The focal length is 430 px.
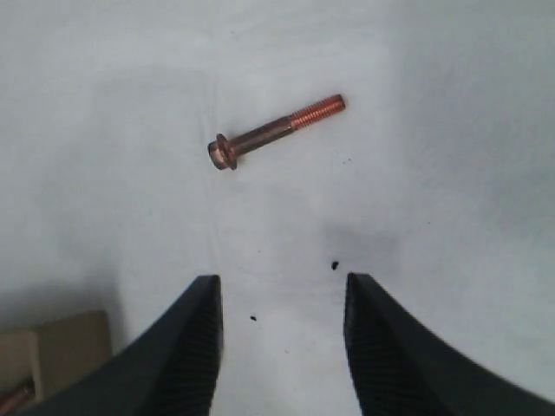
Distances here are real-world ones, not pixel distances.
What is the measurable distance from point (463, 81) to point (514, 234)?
0.081m

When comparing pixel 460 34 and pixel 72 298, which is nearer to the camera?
pixel 460 34

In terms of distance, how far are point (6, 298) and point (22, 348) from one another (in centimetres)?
3.3

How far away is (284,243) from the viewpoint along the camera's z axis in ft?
0.764

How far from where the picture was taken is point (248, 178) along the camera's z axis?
0.242m

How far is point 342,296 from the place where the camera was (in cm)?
22.3

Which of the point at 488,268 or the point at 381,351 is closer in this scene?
the point at 381,351

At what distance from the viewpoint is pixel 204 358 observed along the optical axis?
9.6cm

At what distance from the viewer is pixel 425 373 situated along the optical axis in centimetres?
7.0

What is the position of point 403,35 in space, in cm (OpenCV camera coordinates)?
(6.8, -8.3, 23.2)

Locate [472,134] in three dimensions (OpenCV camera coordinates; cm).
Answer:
(9.8, -2.8, 21.8)

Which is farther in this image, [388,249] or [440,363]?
[388,249]

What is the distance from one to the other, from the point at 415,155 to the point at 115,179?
174 millimetres

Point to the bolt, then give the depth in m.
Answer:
(276, 132), 0.234 m

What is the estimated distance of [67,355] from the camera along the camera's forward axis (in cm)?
21.7

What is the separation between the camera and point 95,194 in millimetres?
262

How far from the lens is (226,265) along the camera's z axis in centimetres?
23.9

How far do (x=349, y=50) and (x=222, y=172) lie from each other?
0.323 feet
